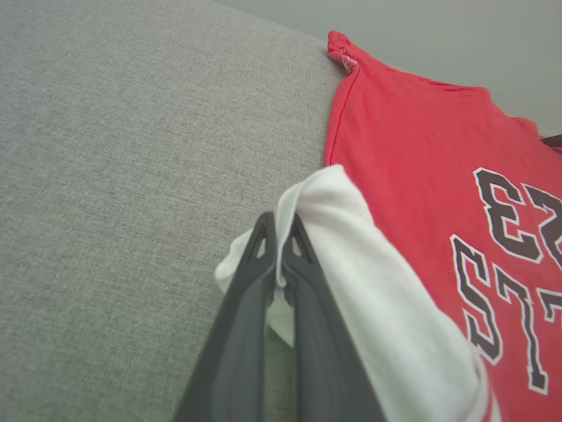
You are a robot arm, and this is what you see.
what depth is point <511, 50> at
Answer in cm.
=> 50.7
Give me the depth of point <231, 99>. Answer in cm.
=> 20.4
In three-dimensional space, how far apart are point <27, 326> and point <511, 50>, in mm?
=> 734
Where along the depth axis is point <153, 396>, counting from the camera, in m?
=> 0.108
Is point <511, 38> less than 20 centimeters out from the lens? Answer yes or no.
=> No
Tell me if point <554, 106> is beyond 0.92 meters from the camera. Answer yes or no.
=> No
